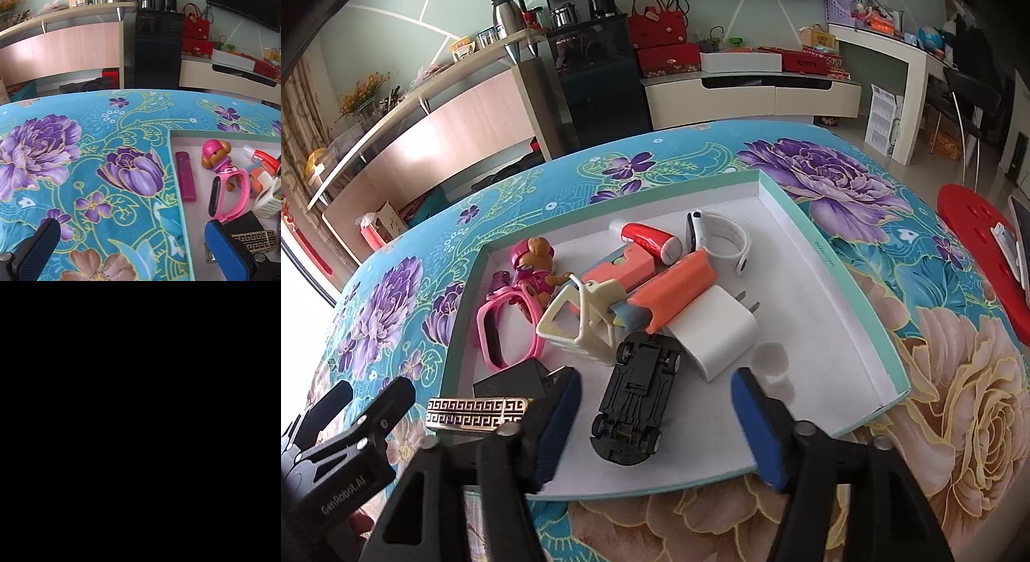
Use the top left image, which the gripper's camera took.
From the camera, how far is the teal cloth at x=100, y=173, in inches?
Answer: 8.9 in.
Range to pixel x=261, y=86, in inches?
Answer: 51.6 in.
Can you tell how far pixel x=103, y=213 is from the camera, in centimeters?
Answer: 17.9 cm.
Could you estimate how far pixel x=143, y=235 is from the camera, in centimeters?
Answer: 16.1 cm.
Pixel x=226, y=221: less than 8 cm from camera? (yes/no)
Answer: No.
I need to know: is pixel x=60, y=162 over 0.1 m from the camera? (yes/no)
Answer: Yes.
